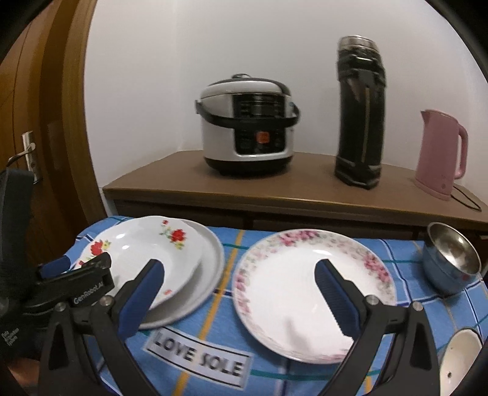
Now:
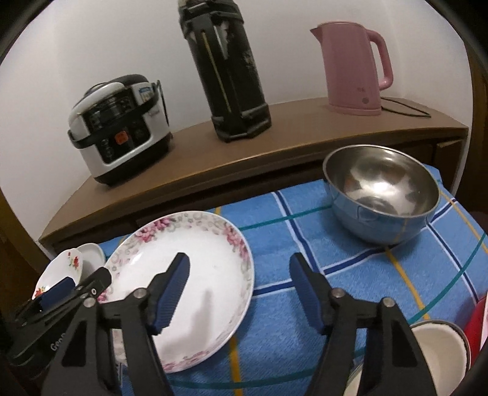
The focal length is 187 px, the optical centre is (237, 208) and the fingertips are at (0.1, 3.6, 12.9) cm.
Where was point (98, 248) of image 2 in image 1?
[208, 230]
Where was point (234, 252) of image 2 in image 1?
[370, 274]
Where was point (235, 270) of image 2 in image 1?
[371, 287]
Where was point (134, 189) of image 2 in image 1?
[263, 191]
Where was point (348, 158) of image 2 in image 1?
[438, 231]
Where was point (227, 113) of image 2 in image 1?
[359, 162]
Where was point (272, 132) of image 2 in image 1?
[381, 190]
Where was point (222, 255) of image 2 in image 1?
[358, 274]
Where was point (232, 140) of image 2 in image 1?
[353, 185]
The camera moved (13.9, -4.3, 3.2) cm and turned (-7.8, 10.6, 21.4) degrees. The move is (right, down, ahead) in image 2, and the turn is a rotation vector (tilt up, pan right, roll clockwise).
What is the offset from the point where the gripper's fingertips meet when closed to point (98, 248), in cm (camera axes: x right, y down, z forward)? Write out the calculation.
Match in image 1: (208, 230)
Lens distortion: too large to triangulate
Estimated depth: about 23.3 cm
Right of the camera: about -22.3 cm
Down from the camera: about 6.4 cm
Offset = (right, down, depth) - fingertips = (-22.3, 6.4, 23.3) - (0.1, 3.6, 12.9) = (-22.4, 2.8, 10.4) cm
Would the fingertips close on that exact spot? no
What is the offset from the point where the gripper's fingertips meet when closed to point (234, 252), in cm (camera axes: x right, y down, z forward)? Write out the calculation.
Match in image 1: (370, 274)
Lens distortion: too large to triangulate
Estimated depth: about 16.8 cm
Right of the camera = (x - centre x) * depth / focal length = (234 - 237) * 16.8 / 187 = -0.3 cm
Down from the camera = (y - centre y) * depth / focal length = (252 - 208) * 16.8 / 187 = 4.0 cm
Offset = (right, down, depth) - fingertips = (-0.3, 4.0, 16.8) - (0.1, 3.6, 12.9) = (-0.4, 0.4, 3.9) cm
Would the fingertips close on that exact spot? no
